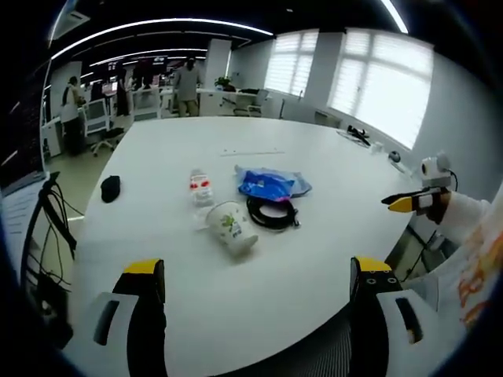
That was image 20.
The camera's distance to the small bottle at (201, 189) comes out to 0.336m.
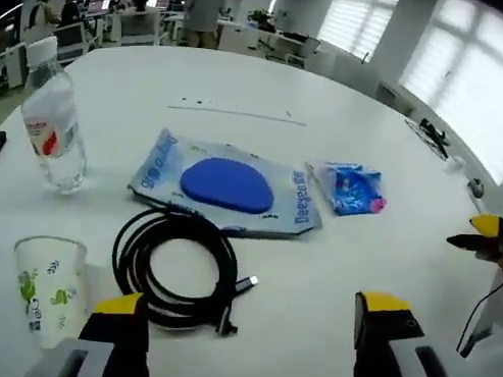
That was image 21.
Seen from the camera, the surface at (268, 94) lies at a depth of 0.528m.
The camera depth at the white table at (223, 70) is 0.591m.
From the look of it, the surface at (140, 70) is 0.478m from the camera.
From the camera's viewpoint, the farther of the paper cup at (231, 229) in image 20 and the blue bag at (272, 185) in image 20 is the blue bag.
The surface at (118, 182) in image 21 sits 0.226m from the camera.
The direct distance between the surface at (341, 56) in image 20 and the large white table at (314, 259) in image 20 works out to 3.383m.
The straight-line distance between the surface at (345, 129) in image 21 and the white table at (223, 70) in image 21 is 0.397m.
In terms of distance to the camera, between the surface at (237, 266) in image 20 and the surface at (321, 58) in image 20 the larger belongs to the surface at (321, 58) in image 20.
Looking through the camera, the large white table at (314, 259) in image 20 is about 0.300m away.
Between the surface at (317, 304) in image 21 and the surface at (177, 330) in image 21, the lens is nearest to the surface at (177, 330) in image 21.
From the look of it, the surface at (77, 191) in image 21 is 0.199m from the camera.
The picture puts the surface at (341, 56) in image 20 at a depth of 2.018m.
